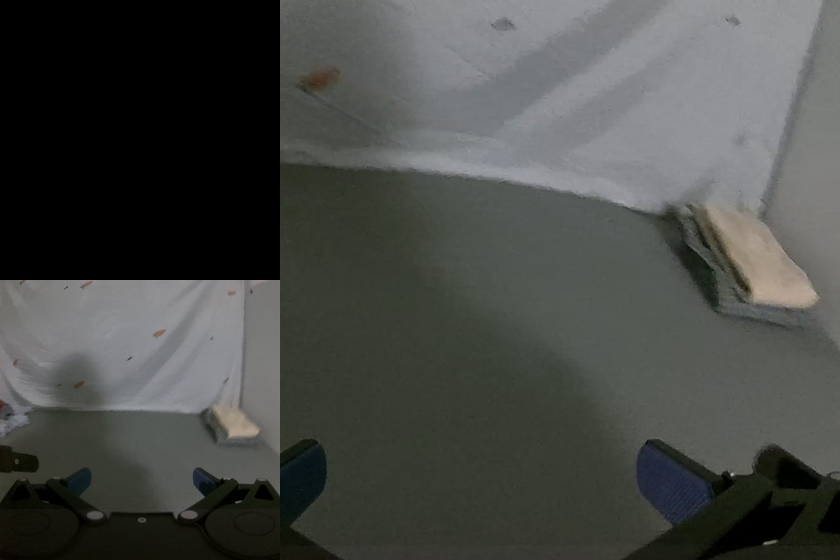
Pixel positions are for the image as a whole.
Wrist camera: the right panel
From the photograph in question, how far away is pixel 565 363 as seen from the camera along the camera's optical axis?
562 mm

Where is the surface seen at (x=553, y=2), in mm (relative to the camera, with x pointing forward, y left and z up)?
(669, -6, 444)

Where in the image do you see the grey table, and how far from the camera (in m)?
(388, 315), 0.537 m

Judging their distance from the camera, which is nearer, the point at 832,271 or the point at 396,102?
the point at 396,102

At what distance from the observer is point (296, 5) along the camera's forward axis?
1.831ft

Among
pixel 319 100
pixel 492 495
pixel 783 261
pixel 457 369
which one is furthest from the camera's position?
pixel 783 261

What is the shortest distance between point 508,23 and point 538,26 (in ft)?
0.160

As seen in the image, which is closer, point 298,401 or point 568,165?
point 298,401

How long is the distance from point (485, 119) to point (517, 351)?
416mm

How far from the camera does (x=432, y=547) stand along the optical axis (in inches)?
12.28

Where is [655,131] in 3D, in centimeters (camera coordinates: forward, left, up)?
(84.5, -18.2, 27.5)

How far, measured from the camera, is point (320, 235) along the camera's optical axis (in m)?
0.630

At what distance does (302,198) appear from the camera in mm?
694

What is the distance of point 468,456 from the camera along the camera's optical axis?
1.372 ft

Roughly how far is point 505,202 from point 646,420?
0.495 meters

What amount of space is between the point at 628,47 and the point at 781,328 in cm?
55.3

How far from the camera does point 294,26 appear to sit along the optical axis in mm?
576

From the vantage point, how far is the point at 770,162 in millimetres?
931
